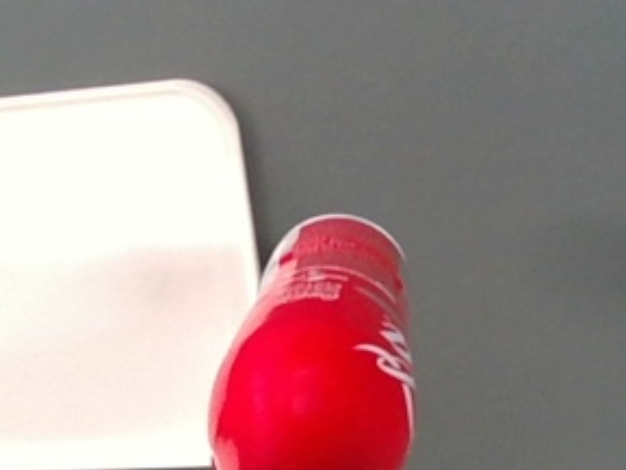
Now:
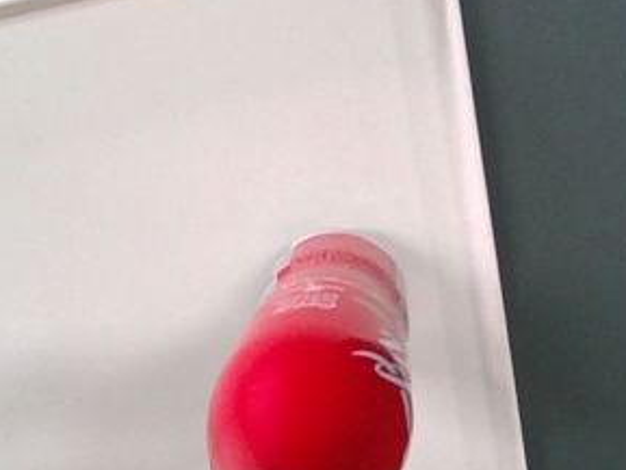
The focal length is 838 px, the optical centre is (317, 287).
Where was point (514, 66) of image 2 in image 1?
[275, 170]
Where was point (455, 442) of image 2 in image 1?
hidden
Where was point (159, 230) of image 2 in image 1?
[69, 241]
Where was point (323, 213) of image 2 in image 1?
[165, 241]
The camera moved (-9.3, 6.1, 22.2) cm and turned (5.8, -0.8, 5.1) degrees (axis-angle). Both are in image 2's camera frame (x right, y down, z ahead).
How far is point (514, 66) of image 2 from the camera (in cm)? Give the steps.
Match in image 1: (275, 170)
Lens distortion: small
Without the rotation = (275, 170) rotated by (-5.8, 0.8, -5.1) degrees = (281, 259)
Shift in x = 281 − 514 = -233 px
Pixels from centre = 281 − 317 = -36 px
Depth = (focal length × move right − pixels from centre × move ahead) ÷ shift = (838 × (-9.3) − (-36) × 22.2) ÷ (-233) = (-7793.4 − (-799.2)) ÷ (-233) = -6994.2 ÷ (-233) = 30.0 cm
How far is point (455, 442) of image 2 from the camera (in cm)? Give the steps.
Match in image 1: hidden, so can't triangulate
Estimated depth ≈ 33.9 cm
